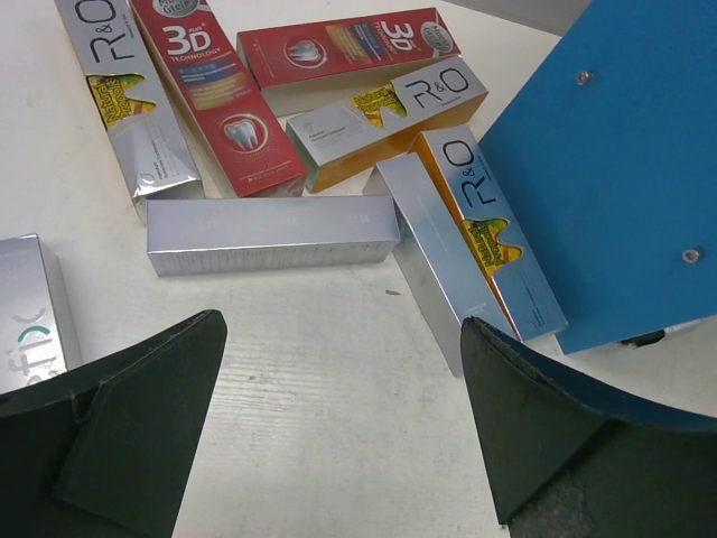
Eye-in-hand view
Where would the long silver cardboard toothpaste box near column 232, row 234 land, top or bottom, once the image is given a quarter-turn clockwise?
top

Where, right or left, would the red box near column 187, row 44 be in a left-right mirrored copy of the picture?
right

